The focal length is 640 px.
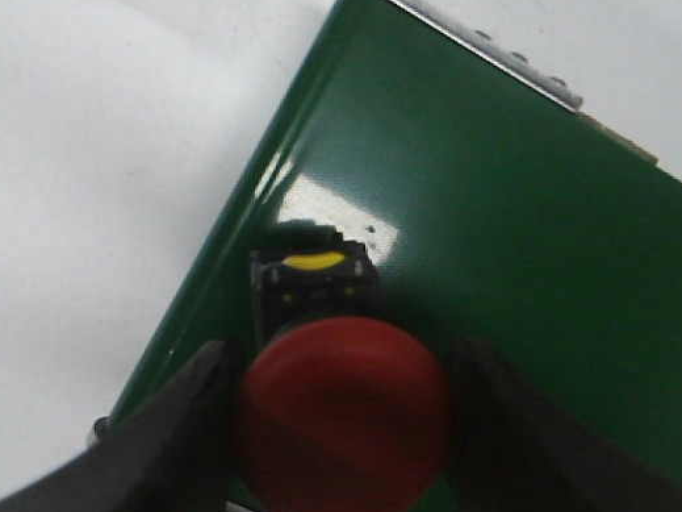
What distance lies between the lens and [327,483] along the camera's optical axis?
0.113 m

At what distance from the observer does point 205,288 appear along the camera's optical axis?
187 millimetres

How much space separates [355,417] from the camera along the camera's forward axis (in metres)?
0.111

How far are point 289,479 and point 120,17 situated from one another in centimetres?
19.4

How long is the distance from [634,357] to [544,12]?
14.3 centimetres

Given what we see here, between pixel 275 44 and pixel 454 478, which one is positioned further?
pixel 275 44

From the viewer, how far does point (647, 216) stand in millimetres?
204

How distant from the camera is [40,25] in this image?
0.775ft

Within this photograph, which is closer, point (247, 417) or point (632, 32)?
point (247, 417)

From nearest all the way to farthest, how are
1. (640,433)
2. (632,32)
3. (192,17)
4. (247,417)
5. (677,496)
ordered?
(677,496)
(247,417)
(640,433)
(192,17)
(632,32)

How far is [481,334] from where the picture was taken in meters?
0.201

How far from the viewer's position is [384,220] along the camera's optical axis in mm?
191

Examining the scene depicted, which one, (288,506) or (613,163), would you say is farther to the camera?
(613,163)

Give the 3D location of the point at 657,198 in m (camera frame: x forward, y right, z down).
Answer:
(0.203, 0.100, -0.018)

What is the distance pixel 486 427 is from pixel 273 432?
0.117ft

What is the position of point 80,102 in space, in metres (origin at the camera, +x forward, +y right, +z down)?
(0.241, -0.097, -0.057)

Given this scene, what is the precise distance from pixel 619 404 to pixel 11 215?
224mm

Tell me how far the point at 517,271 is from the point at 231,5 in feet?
0.479

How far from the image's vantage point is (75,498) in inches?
2.77

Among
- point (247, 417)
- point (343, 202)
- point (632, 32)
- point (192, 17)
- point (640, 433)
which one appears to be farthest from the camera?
point (632, 32)

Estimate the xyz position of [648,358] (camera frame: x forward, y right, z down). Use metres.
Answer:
(0.211, 0.100, 0.033)

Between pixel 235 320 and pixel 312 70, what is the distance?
0.249 feet

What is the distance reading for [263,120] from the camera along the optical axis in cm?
25.2
